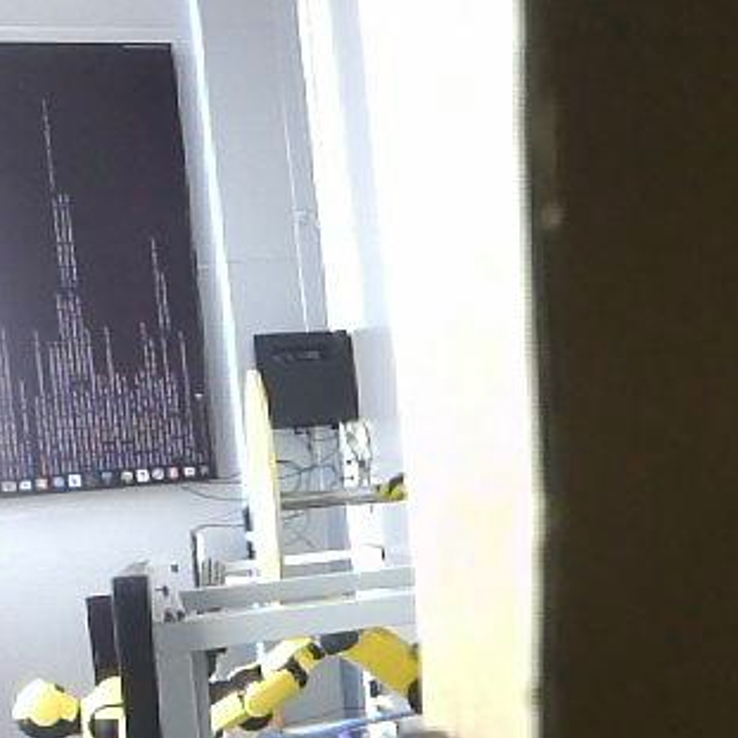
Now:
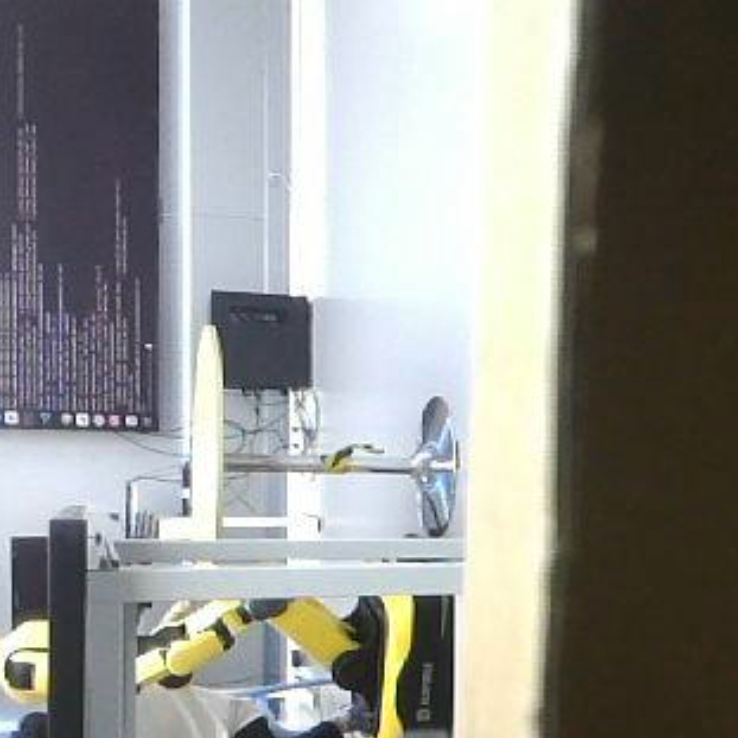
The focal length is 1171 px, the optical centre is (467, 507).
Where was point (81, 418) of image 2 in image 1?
[142, 474]
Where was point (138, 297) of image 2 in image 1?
[183, 350]
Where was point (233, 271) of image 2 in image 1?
[272, 313]
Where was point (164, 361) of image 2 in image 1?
[215, 409]
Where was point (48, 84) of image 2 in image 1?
[76, 153]
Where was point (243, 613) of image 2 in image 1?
[314, 649]
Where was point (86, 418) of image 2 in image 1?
[146, 474]
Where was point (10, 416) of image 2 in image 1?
[73, 479]
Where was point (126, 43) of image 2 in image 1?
[147, 105]
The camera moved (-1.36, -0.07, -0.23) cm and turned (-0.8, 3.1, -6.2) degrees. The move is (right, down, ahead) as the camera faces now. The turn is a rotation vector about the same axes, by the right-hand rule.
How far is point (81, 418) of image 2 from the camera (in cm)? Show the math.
Same point in image 1: (142, 474)
Lens distortion: small
Corrected for the turn = (142, 474) rotated by (0.8, -3.1, 6.2) degrees = (79, 418)
Parallax in x = 79 - 81 = -2 px, too small to triangulate
Depth ≈ 324.7 cm
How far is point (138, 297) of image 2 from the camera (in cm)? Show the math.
Same point in image 1: (183, 350)
Lens distortion: small
Corrected for the turn = (183, 350) rotated by (0.8, -3.1, 6.2) degrees = (134, 297)
Parallax in x = 134 - 138 = -4 px, too small to triangulate
Depth ≈ 333.3 cm
